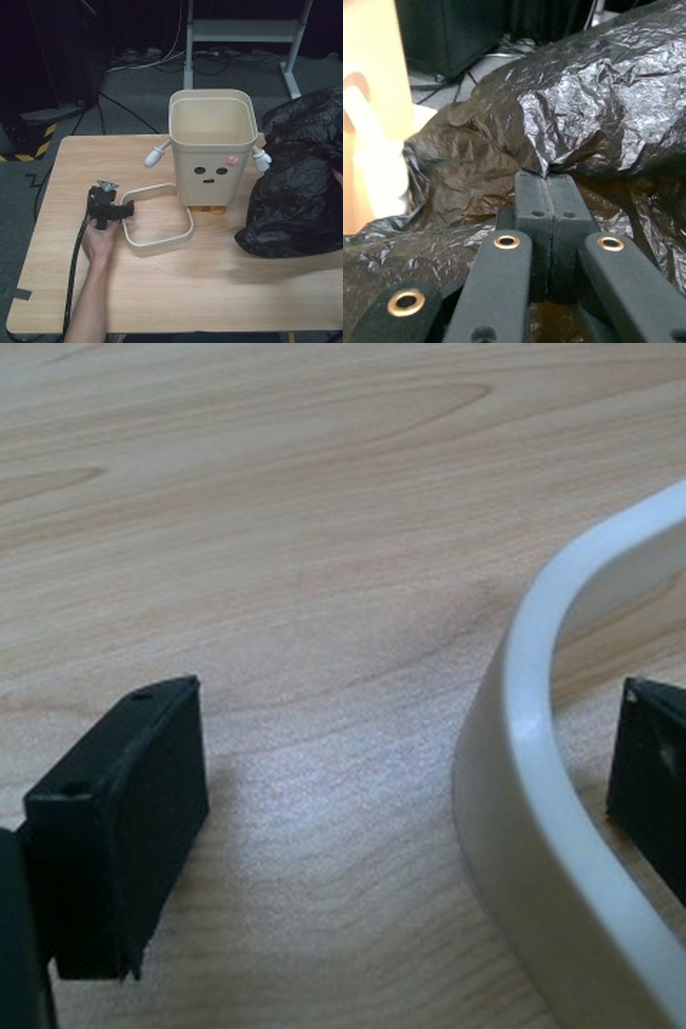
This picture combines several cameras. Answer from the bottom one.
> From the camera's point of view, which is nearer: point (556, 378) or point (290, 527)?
point (290, 527)
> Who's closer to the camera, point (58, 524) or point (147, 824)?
point (147, 824)
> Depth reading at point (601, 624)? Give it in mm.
123
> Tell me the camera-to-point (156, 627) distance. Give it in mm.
123
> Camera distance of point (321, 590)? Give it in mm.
127
